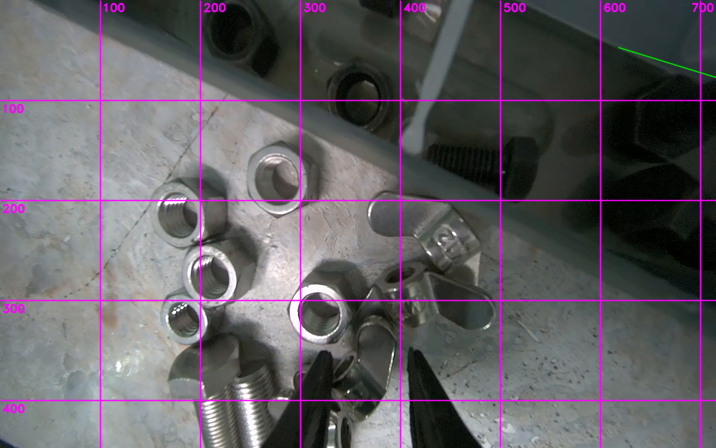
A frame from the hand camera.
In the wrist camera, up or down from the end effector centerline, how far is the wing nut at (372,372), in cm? Approximately 0.3cm down.
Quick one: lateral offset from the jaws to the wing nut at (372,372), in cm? Looks like 0.3cm to the right.
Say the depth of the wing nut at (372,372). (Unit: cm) Estimated at 9.5cm.
